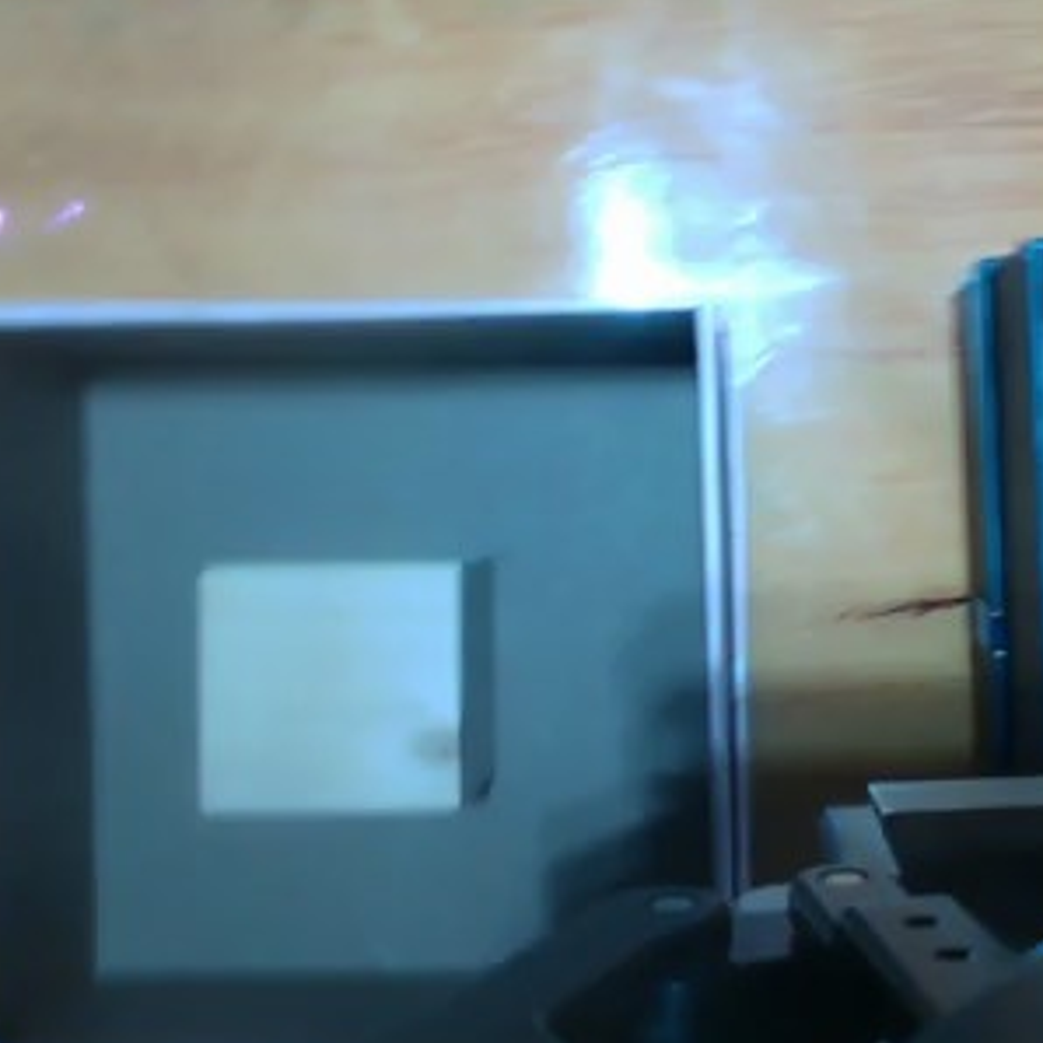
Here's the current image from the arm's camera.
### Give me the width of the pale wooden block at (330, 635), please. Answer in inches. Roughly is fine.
2 inches

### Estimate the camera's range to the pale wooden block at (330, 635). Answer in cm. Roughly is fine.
31 centimetres

